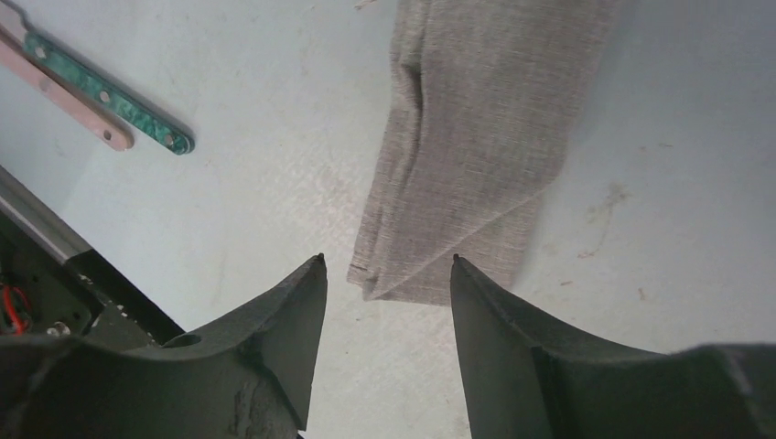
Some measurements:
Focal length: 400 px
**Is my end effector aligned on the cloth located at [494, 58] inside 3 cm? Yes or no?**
no

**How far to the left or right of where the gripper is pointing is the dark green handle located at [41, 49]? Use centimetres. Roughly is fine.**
20 left

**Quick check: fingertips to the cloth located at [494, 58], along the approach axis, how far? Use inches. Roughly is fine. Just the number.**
3

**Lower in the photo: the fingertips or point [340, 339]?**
point [340, 339]

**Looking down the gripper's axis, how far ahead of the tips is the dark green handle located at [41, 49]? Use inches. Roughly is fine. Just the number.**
6

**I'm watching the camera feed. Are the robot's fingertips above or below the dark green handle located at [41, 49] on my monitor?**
below

